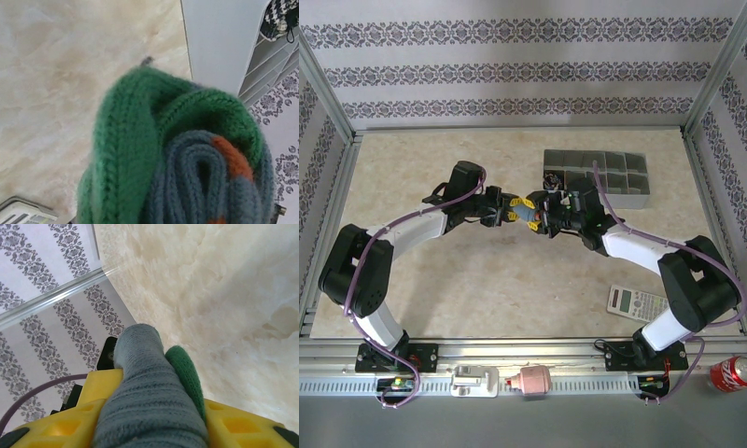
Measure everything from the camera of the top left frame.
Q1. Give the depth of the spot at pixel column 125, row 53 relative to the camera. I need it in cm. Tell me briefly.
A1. 28.6 centimetres, roughly.

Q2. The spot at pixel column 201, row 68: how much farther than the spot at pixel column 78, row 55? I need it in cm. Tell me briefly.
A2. My estimate is 13.0 centimetres.

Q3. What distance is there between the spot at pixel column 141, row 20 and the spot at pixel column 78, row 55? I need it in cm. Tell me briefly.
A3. I get 5.6 centimetres.

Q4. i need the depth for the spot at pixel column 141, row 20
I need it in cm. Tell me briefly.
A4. It's about 26.2 centimetres away.

